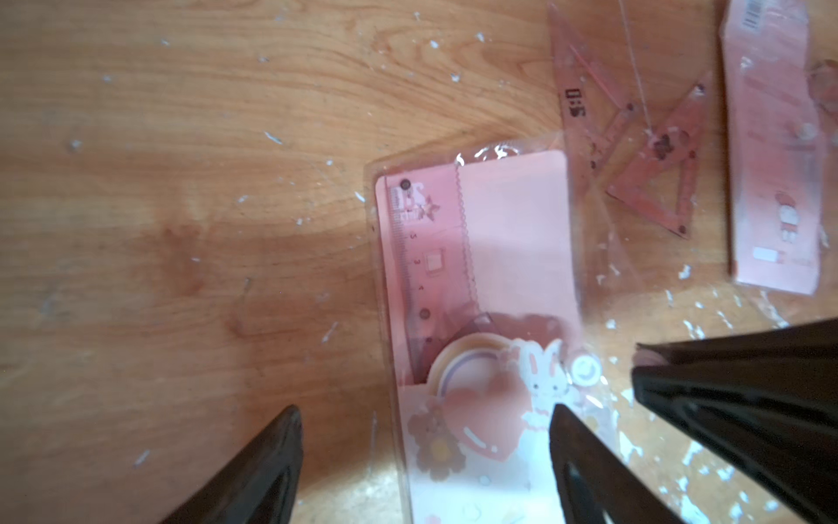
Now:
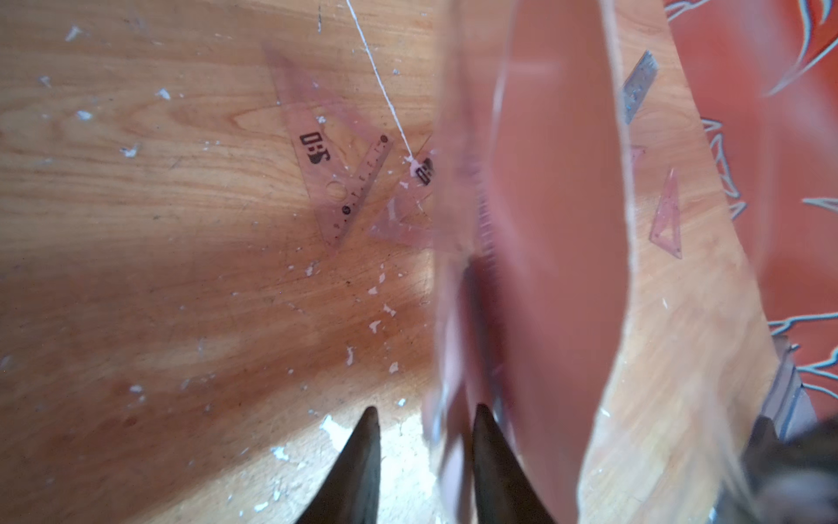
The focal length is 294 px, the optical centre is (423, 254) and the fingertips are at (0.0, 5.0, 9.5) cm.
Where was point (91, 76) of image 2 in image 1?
[441, 16]
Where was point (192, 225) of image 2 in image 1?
[482, 145]
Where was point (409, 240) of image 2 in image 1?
[639, 209]
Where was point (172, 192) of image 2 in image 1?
[475, 116]
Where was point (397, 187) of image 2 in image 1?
[636, 155]
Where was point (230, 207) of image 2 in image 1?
[509, 138]
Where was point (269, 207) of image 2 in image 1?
[535, 146]
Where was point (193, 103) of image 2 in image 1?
[496, 47]
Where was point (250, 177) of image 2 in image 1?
[526, 117]
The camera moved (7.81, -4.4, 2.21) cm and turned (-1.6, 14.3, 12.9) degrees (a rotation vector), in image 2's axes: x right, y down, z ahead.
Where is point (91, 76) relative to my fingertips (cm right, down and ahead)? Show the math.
In image 1: (441, 16)
Lens distortion: small
Corrected for the turn = (441, 16) rotated by (1.6, -14.3, -12.9) degrees = (308, 3)
Disparity in x = 308 - 91 = 217 px
Pixels from centre = 308 - 423 = -115 px
Depth = (focal length · move right - pixels from centre · move ahead) / disparity = (294 · 7.81 - (-115) · 2.21) / 217 = (2296.14 - (-254.15)) / 217 = 2550.29 / 217 = 11.8 cm
Right of the camera ≈ -13.4 cm
Down from the camera ≈ -6.7 cm
From the fingertips = (right, down, depth) - fingertips = (-13.4, -6.7, 11.8) - (0.0, 5.0, 9.5) = (-13.4, -11.7, 2.3) cm
Would the fingertips close on that exact spot? no
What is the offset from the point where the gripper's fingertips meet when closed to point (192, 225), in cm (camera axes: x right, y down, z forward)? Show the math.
In image 1: (482, 145)
Lens distortion: small
Corrected for the turn = (482, 145) rotated by (1.6, -14.3, -12.9) degrees = (382, 134)
Disparity in x = 382 - 192 = 190 px
Pixels from centre = 382 - 423 = -41 px
Depth = (focal length · move right - pixels from centre · move ahead) / disparity = (294 · 7.81 - (-41) · 2.21) / 190 = (2296.14 - (-90.61)) / 190 = 2386.75 / 190 = 12.6 cm
Right of the camera = (x - centre x) · depth / focal length = (192 - 423) · 12.6 / 294 = -9.9 cm
Down from the camera = (y - centre y) · depth / focal length = (225 - 254) · 12.6 / 294 = -1.2 cm
From the fingertips = (right, down, depth) - fingertips = (-9.9, -1.2, 12.6) - (0.0, 5.0, 9.5) = (-9.9, -6.2, 3.1) cm
Would the fingertips close on that exact spot? no
